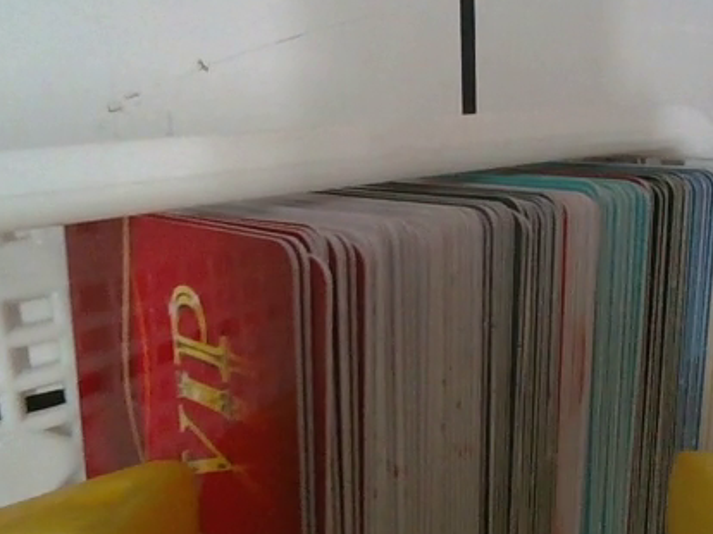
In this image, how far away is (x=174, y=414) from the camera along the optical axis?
3.96 inches

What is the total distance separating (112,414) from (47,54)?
59mm

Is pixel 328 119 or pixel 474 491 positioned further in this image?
pixel 328 119

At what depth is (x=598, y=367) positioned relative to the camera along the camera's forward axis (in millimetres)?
104

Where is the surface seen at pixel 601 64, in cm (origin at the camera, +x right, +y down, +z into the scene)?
(6.3, -5.2, 16.8)

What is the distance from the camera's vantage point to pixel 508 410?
95 millimetres

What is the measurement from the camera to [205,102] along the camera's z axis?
12.3 centimetres

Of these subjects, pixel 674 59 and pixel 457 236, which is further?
pixel 674 59

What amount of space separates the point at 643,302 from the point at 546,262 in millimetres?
24

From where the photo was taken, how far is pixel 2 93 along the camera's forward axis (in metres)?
0.109

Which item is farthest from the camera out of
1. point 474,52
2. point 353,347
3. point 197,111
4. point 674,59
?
point 674,59

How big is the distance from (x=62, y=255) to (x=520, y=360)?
0.247 feet

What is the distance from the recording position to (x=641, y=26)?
17.2 centimetres

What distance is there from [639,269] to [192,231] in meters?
0.069

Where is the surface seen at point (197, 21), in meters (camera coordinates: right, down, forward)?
(-0.028, -0.043, 0.120)

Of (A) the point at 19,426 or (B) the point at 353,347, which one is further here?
(A) the point at 19,426

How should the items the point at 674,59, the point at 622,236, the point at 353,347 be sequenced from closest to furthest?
the point at 353,347, the point at 622,236, the point at 674,59

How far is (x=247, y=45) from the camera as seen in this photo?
0.410 feet

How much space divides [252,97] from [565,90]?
0.265ft

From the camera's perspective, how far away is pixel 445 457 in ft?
0.295

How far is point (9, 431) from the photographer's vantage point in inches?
4.58

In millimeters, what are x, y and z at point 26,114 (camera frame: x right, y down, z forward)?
(-52, -24, 111)
